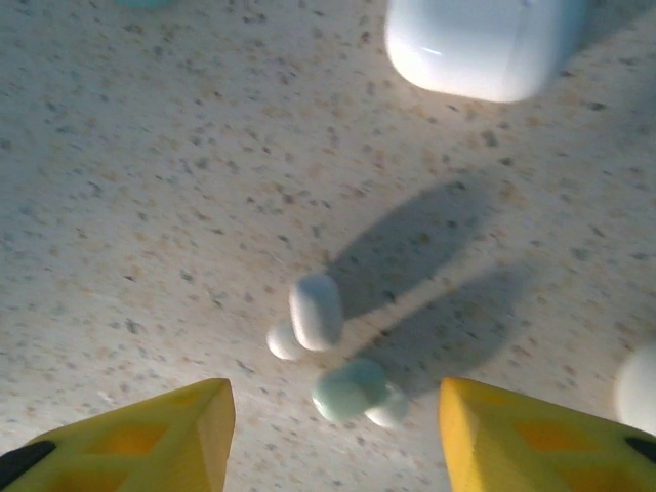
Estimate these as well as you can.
> how much do we translate the arm in the plane perpendicular to the gripper's axis to target the charging case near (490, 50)
A) right by 3 centimetres, then up by 7 centimetres B) right by 3 centimetres, then down by 7 centimetres C) left by 3 centimetres, then up by 7 centimetres D) left by 3 centimetres, then down by 7 centimetres
A
> How much farther forward along the tool axis is the charging case than the fingertips? Roughly is fine.
3 centimetres
